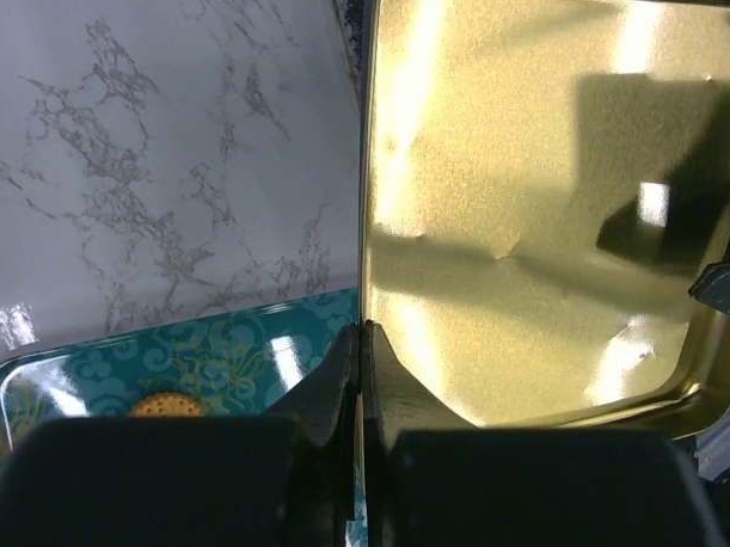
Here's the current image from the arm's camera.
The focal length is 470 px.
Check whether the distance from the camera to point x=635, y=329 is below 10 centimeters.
No
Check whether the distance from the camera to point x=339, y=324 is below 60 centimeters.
Yes
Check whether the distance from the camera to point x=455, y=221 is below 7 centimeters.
No
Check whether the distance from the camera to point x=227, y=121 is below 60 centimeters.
Yes
